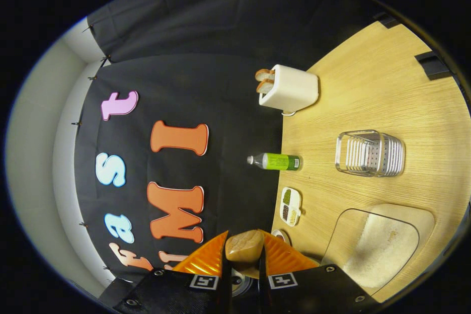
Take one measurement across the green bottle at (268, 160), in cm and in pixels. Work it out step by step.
Real size ≈ 19.6 cm
Edges: (247, 159), (300, 163)
Size in pixels = √((300 − 247)² + (163 − 159)²) = 53 px
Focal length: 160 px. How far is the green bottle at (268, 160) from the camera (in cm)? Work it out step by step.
Depth = focal length × real size / size in pixels = 160 × 19.6 / 53 = 59.2 cm
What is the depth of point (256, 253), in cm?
8.3
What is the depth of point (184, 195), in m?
0.75
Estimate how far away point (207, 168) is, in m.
0.78
